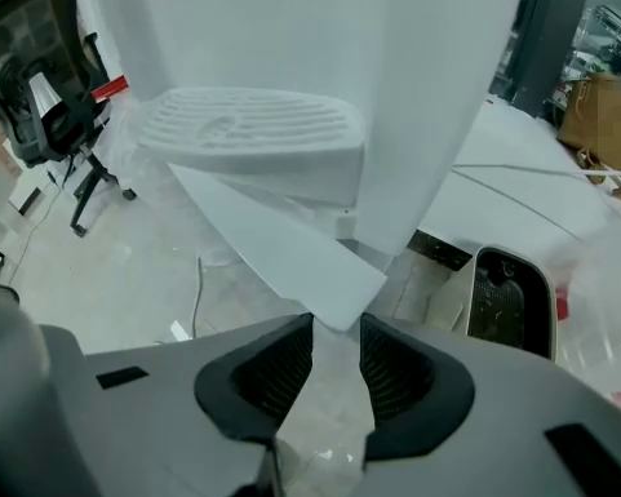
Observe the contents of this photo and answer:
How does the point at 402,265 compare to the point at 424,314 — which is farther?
the point at 402,265

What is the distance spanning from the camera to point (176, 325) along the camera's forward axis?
19.55 inches

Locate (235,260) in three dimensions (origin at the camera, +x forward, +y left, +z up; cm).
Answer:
(56.6, 21.9, -3.6)

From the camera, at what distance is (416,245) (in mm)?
499

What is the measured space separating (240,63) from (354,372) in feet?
1.700

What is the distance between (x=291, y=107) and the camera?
0.230 feet

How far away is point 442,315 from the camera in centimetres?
31.6

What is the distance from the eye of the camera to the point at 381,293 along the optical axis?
1.561ft

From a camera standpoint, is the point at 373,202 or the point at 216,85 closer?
the point at 373,202

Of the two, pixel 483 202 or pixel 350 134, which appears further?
pixel 483 202

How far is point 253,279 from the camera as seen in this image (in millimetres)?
534

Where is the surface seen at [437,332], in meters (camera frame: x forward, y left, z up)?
(0.072, -0.053, -0.038)

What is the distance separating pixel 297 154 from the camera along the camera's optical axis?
2.36 inches

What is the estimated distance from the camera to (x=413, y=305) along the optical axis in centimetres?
44.9

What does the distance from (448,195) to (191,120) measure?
16.85 inches

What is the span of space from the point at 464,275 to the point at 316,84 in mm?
368

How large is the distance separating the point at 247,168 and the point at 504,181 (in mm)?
410
